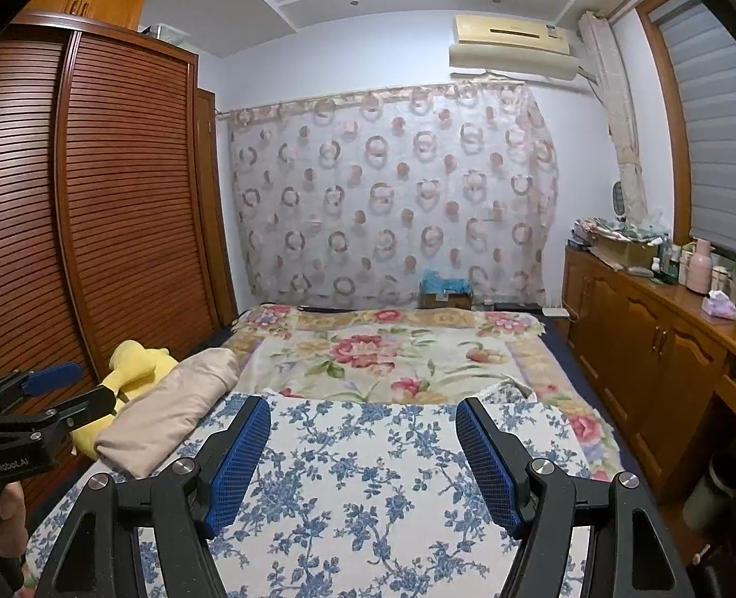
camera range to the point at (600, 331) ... 1.54 m.
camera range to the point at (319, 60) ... 1.75 m.
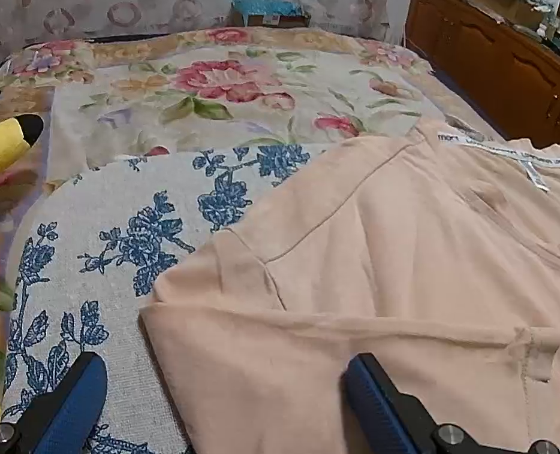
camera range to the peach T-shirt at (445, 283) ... 0.15 m.
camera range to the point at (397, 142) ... 0.21 m.
